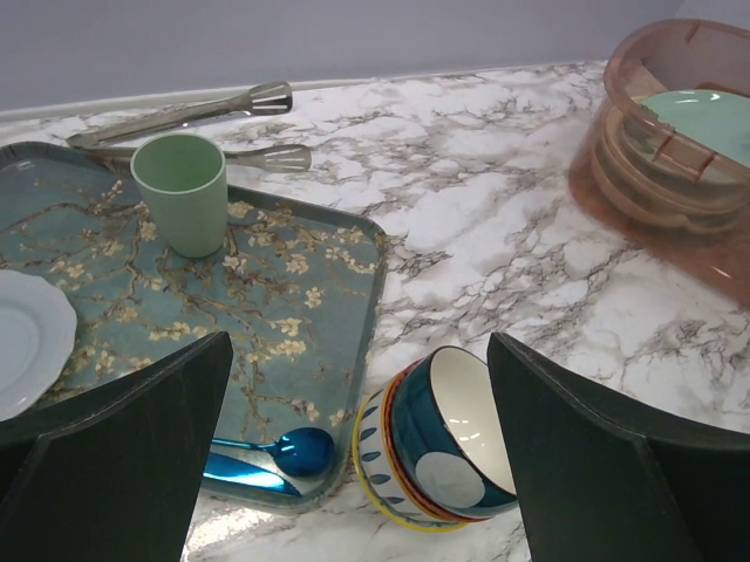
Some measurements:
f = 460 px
### Would moving the gripper left in the camera's view bring it closer to the shiny blue spoon near x=302, y=451?
yes

### Facing the same way as the lens, would the plate near x=38, y=316 be off to your right or left?
left

### If a crop mistakenly cut the plate near x=38, y=316 out of the photo, which half was kept, left or right?
right

